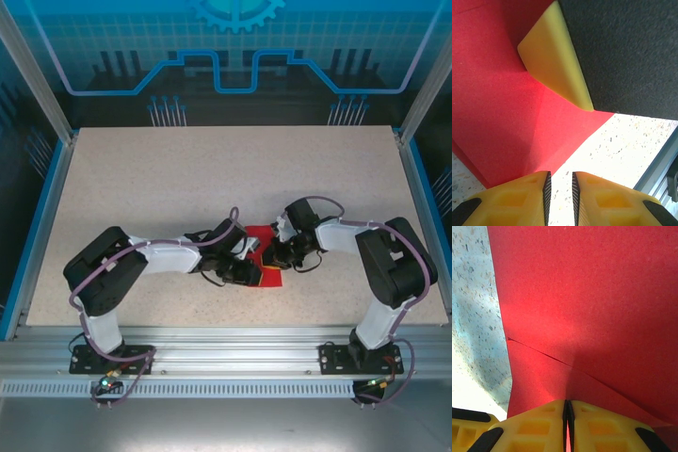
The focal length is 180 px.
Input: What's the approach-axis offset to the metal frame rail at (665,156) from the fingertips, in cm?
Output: 12.1
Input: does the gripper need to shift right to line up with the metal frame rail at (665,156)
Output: Yep
